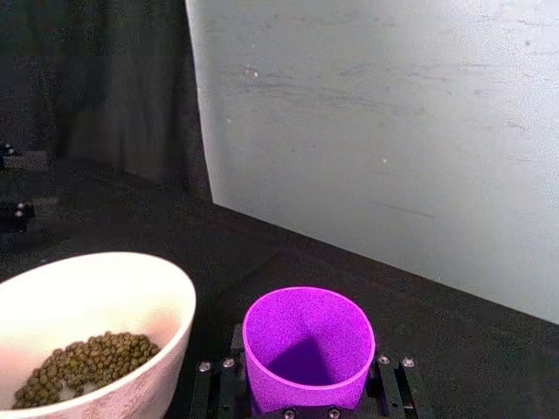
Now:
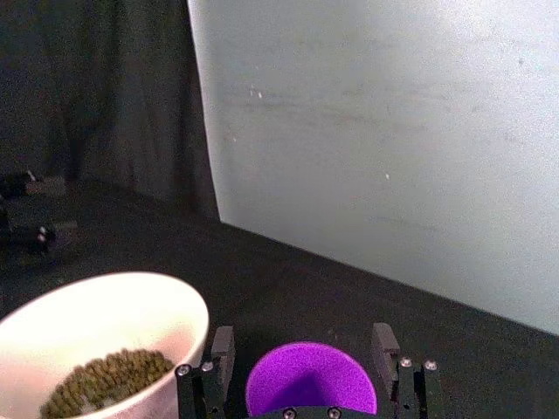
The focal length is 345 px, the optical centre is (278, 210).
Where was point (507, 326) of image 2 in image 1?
[505, 314]
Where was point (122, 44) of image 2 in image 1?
[112, 15]
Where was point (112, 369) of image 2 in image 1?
[94, 353]
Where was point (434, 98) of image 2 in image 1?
[436, 80]
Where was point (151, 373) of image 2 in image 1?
[135, 357]
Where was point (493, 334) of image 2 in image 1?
[492, 322]
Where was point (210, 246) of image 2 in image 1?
[202, 228]
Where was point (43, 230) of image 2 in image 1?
[21, 206]
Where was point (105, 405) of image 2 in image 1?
[85, 391]
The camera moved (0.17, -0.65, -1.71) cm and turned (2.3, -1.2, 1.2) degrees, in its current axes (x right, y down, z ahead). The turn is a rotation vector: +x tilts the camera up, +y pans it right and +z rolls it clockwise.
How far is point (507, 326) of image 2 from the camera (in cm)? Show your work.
Same point in image 1: (505, 314)
Lens distortion: small
Corrected for the turn = (505, 314) rotated by (-2.3, 1.2, -1.2) degrees = (521, 326)
Shift in x = 521 − 507 = 14 px
Pixels from centre = 521 − 278 = 243 px
Depth = (focal length × move right − pixels from centre × move ahead) ÷ shift = (345 × 0.17 − 243 × (-1.71)) ÷ 14 = (58.65 − (-415.53)) ÷ 14 = 474.18 ÷ 14 = 33.9 cm
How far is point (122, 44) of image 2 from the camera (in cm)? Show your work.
Same point in image 1: (112, 15)
Lens distortion: small
Corrected for the turn = (112, 15) rotated by (-2.3, 1.2, -1.2) degrees = (120, 38)
Shift in y = 38 − 44 = -6 px, too small to triangulate
Depth ≈ 77.5 cm
